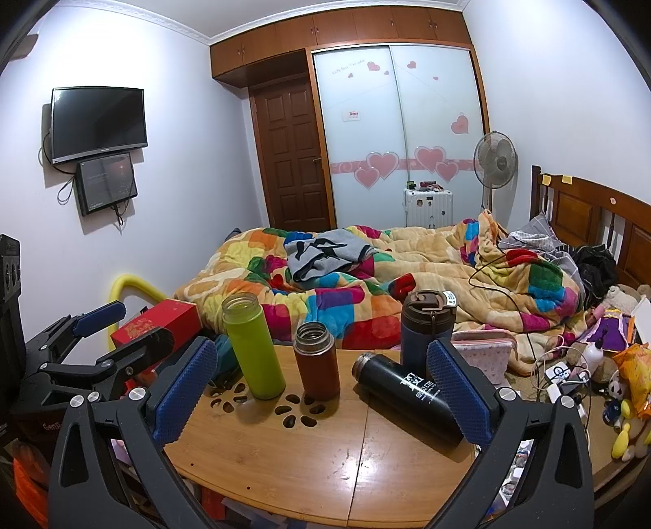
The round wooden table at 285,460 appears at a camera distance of 27.5 cm.
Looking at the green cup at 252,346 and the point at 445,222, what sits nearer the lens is the green cup at 252,346.
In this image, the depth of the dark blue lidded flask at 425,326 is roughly 31.1 cm.
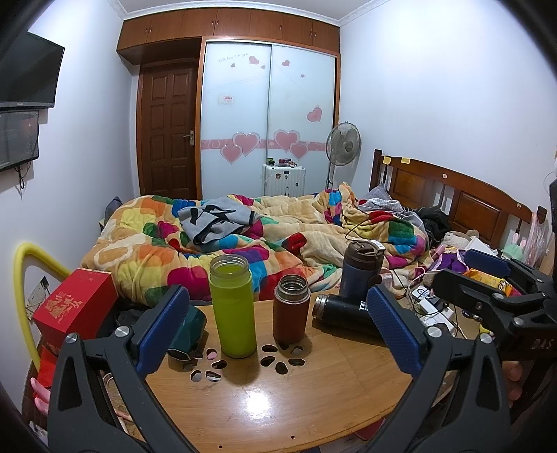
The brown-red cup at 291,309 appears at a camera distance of 32.2 cm.
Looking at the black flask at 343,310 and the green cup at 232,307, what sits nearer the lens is the green cup.
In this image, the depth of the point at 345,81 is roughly 197.5 cm.
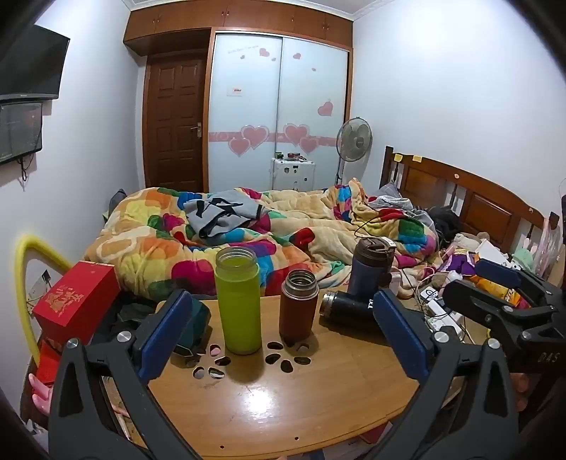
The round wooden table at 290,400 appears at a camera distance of 24.9 cm.
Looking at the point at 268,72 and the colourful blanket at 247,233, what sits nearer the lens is the colourful blanket at 247,233.
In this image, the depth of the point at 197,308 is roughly 33.2 cm.
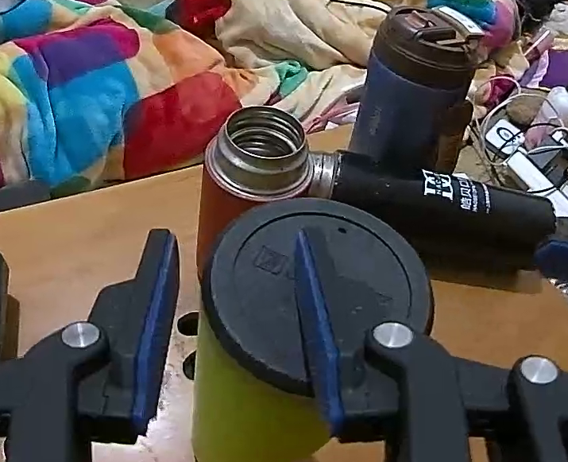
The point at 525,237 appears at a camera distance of 35.7 cm.
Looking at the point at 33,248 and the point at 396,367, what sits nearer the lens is the point at 396,367.
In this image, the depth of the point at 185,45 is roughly 59.1 cm.
